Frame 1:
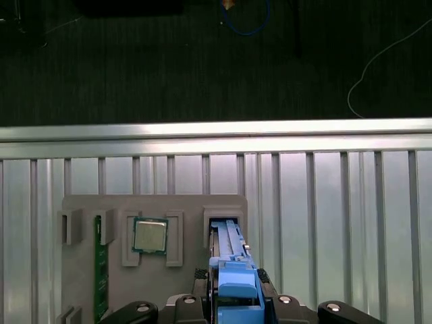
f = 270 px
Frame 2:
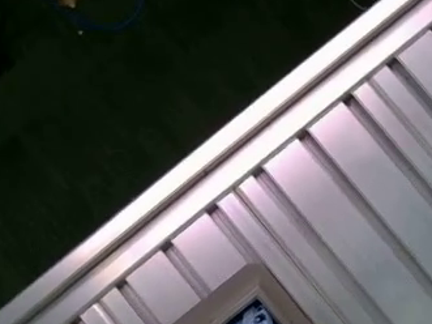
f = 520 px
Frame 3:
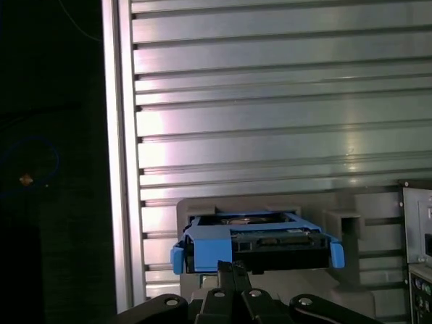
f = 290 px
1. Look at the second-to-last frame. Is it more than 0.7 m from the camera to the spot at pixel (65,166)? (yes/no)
yes
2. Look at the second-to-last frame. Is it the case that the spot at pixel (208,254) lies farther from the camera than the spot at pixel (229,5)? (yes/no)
no
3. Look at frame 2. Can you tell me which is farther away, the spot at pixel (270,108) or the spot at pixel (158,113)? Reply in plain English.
The spot at pixel (158,113) is more distant.
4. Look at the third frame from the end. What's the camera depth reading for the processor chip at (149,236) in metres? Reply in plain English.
Estimated at 0.281 m.
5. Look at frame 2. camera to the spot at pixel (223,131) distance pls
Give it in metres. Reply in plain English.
The depth is 0.357 m.
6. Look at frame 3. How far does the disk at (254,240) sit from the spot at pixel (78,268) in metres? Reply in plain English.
Just about 1.174 m.
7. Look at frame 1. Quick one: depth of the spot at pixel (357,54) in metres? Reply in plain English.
I'd say 1.143 m.
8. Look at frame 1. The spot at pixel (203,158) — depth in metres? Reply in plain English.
The depth is 0.304 m.
